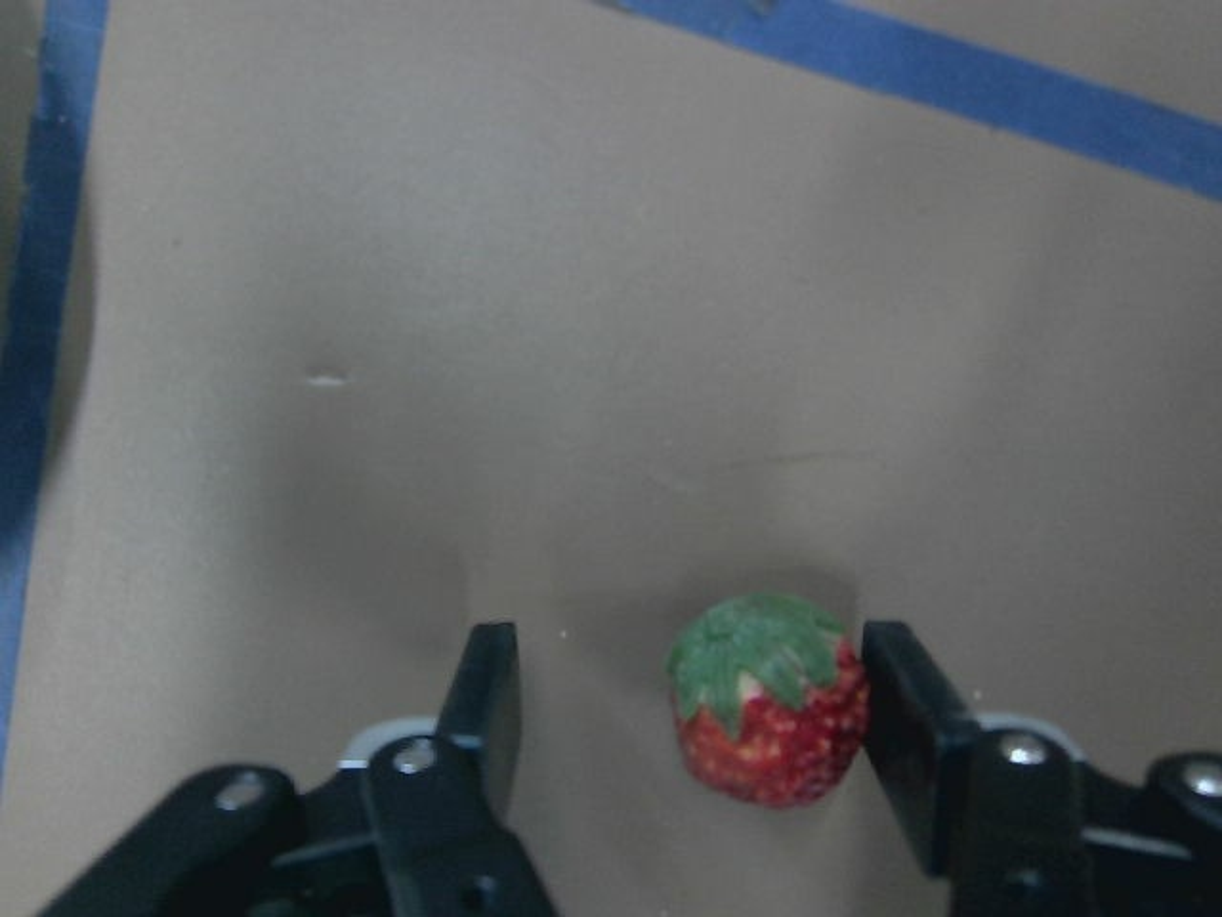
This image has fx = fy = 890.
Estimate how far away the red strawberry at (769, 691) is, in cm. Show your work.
Actual span ≈ 3.3 cm
Endpoints: (754, 594), (788, 805)
Apparent span = sqrt((788 - 754)^2 + (805 - 594)^2) = 214 px
Depth = focal length * actual span / apparent span = 890 * 3.3 / 214 = 13.7 cm
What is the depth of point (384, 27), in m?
0.133
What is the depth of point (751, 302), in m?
0.140
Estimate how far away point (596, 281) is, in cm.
14.1
